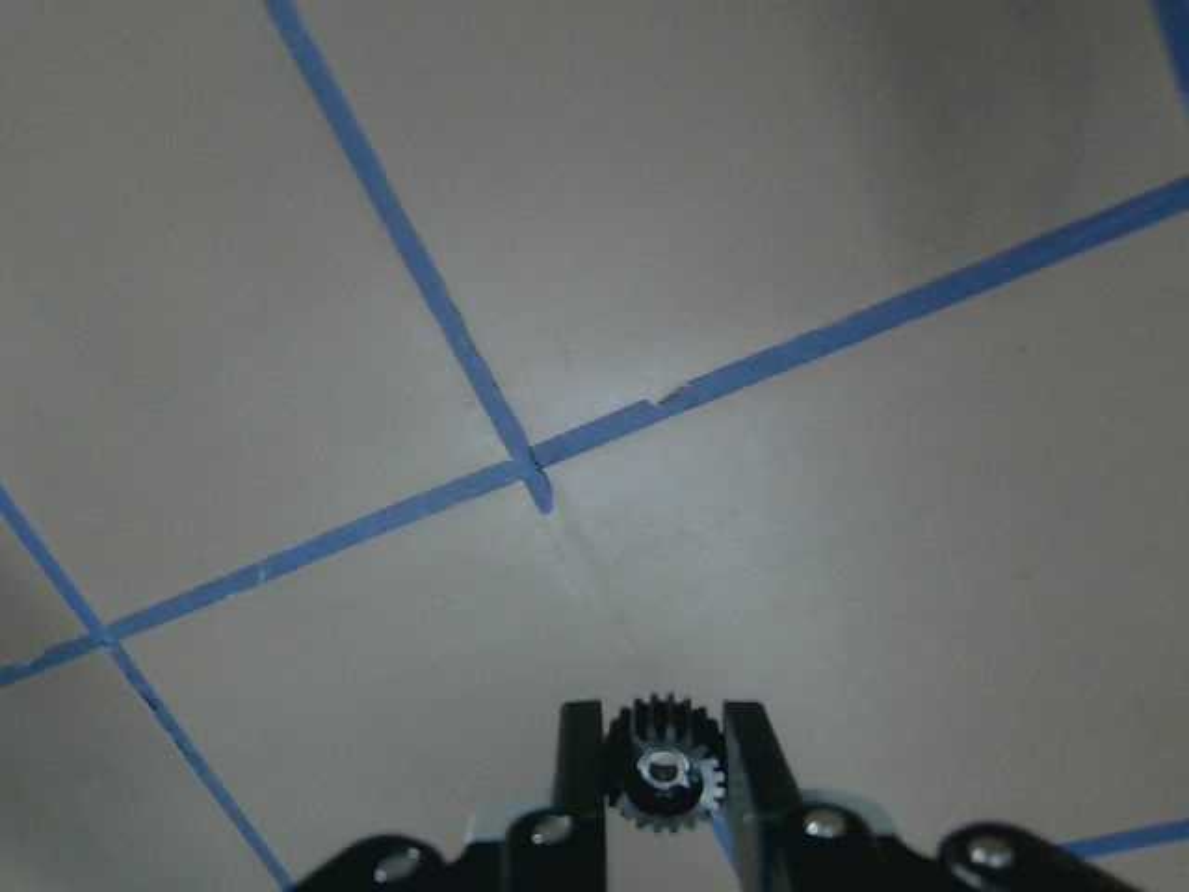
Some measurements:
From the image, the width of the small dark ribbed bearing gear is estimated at 1.9 centimetres.
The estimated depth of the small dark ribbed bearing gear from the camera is 14.4 centimetres.
